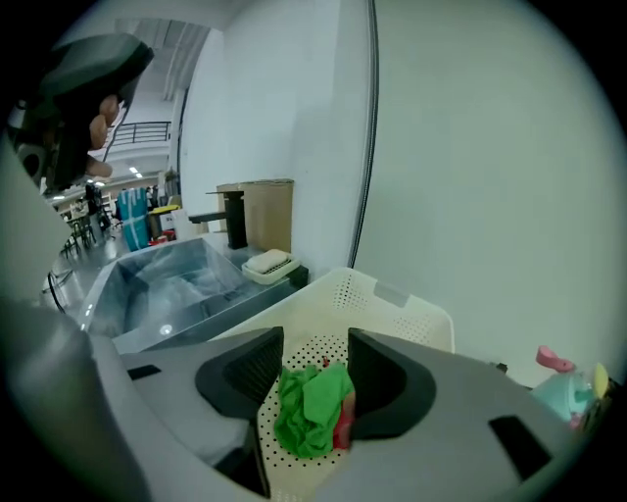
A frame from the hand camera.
(1) Estimate the distance between the camera and the spot at pixel (x=392, y=211). Measure in m. Leave out the unit.
Solution: 0.415
(2) Estimate the camera's range to the spot at pixel (x=214, y=210). Measure in m. Leave out the unit.
Solution: 0.811
(3) need distance the spot at pixel (x=392, y=211) to the spot at pixel (x=344, y=140)
Measure in m. Leave out the unit.
Solution: 0.248
(4) Does the spot at pixel (x=422, y=306) or the spot at pixel (x=396, y=250) sit farther from the camera?
Solution: spot at pixel (x=396, y=250)
(5) Tell me the distance between the camera and the spot at pixel (x=344, y=140). Measure in m. Leave out the unit.
Solution: 0.305
